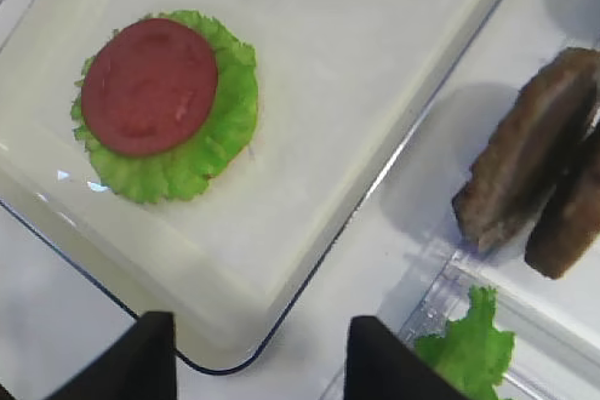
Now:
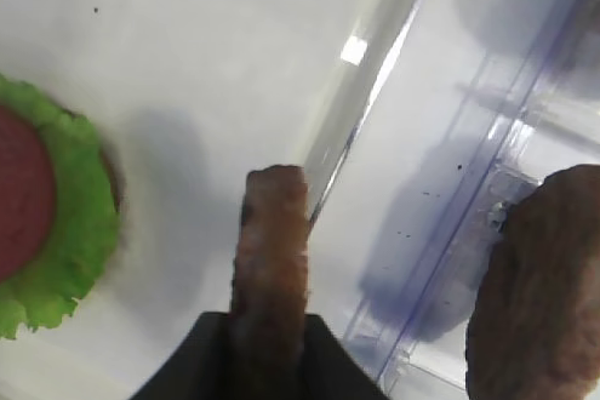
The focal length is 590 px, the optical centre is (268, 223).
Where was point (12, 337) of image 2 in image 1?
[154, 202]
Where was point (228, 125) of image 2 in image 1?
[353, 72]
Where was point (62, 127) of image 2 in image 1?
[233, 51]
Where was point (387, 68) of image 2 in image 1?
[485, 42]
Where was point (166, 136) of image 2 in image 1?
[304, 76]
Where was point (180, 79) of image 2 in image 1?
[323, 36]
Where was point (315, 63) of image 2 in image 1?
[430, 33]
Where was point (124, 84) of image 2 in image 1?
[281, 37]
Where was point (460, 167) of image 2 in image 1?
hidden
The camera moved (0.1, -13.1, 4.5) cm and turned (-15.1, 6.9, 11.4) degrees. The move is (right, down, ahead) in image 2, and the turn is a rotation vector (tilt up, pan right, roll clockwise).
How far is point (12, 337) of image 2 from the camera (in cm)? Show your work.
Match in image 1: (154, 202)
Lens distortion: small
Corrected for the turn = (154, 202) rotated by (15.1, -6.9, -11.4) degrees = (54, 71)
Disparity in y = 71 − 337 = -266 px
Pixels from centre = 71 − 223 = -152 px
Depth = (focal length × move down − pixels from centre × move ahead) / disparity = (590 × (-13.1) − (-152) × 4.5) / (-266) = (-7729 − (-684)) / (-266) = -7045 / (-266) = 26.5 cm
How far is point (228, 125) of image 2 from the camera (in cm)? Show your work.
Match in image 1: (353, 72)
Lens distortion: small
Corrected for the turn = (353, 72) rotated by (15.1, -6.9, -11.4) degrees = (236, -116)
Disparity in y = -116 − 125 = -241 px
Pixels from centre = -116 − 223 = -339 px
Depth = (focal length × move down − pixels from centre × move ahead) / disparity = (590 × (-13.1) − (-339) × 4.5) / (-241) = (-7729 − (-1525.5)) / (-241) = -6203.5 / (-241) = 25.7 cm
